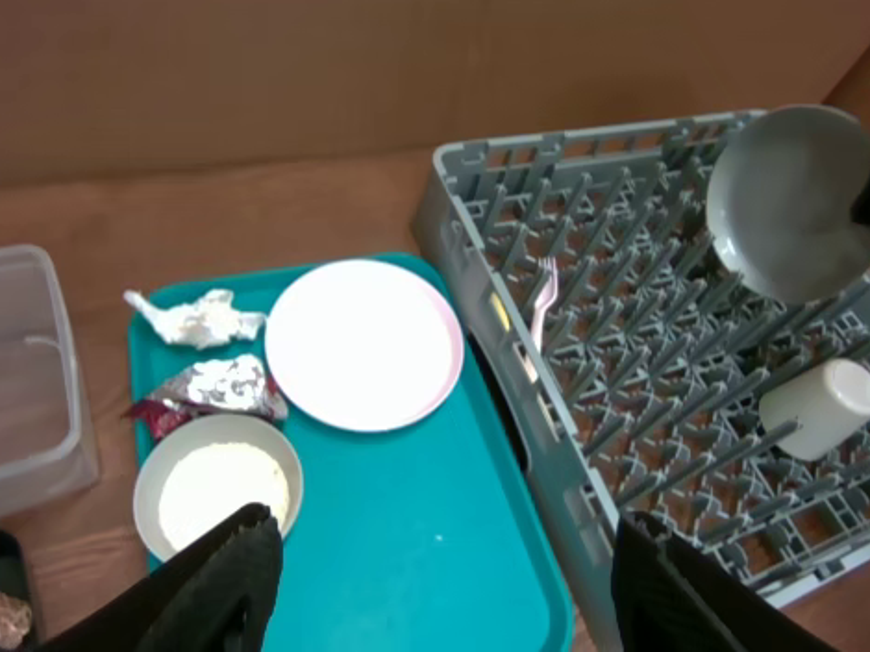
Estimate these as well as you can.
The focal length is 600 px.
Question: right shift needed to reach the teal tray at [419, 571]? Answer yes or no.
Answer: No.

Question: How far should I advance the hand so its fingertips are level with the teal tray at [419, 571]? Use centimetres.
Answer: 27.5

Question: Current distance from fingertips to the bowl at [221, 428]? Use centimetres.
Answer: 42.9

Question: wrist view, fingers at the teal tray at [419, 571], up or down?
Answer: down

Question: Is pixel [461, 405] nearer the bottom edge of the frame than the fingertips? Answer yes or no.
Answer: No.

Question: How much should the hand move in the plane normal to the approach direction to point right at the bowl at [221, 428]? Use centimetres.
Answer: 18.2 left, 21.7 down

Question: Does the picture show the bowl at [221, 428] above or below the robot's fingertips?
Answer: Above.

